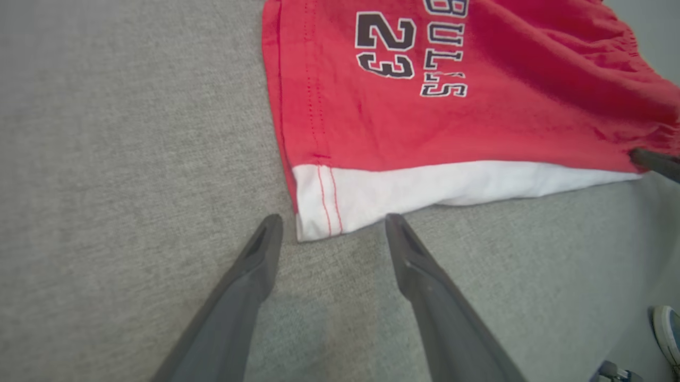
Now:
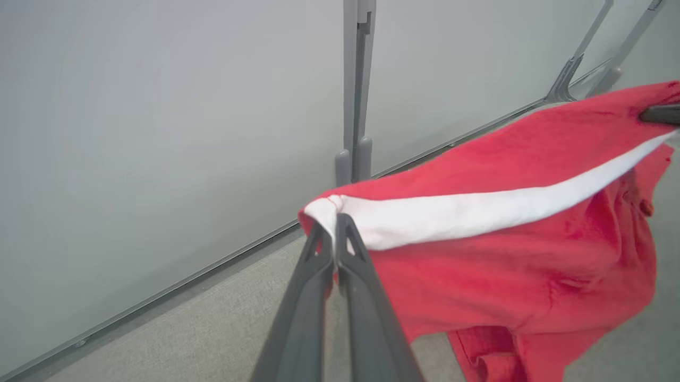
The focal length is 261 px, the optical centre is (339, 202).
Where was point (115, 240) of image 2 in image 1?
out of view
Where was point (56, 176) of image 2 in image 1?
out of view
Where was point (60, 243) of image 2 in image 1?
out of view
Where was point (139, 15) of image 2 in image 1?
out of view
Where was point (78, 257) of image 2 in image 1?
out of view
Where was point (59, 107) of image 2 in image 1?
out of view
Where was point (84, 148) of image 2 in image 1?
out of view
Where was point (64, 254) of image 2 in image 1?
out of view
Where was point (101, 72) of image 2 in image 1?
out of view
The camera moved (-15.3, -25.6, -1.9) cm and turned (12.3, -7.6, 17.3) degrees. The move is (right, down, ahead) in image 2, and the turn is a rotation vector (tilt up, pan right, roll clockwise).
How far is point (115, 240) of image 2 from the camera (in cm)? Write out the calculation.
Same point in image 1: out of view, so can't triangulate
Depth ≈ 40.1 cm
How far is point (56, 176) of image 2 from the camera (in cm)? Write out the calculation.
Same point in image 1: out of view, so can't triangulate
Depth ≈ 30.3 cm
